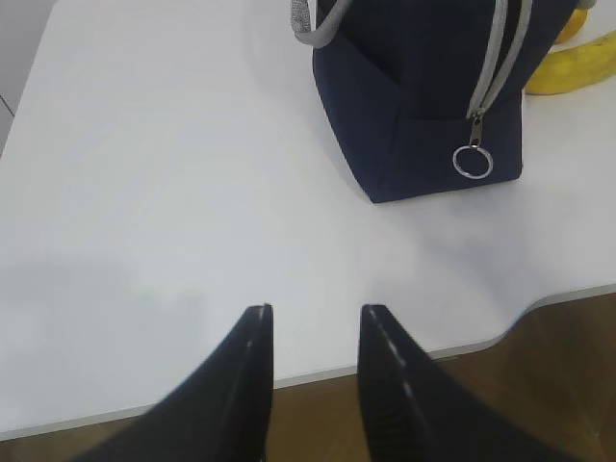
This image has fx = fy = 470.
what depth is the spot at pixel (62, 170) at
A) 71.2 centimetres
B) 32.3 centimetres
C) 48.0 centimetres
C)
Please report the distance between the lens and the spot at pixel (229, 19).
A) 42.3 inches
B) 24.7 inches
B)
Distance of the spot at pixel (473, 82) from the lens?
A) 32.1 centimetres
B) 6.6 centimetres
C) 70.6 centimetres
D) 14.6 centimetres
A)
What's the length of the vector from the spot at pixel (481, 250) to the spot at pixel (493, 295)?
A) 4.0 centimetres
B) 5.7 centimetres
A)
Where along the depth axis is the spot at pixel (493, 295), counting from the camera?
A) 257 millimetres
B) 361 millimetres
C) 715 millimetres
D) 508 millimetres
B)
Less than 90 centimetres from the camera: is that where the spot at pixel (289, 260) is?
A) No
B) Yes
B)
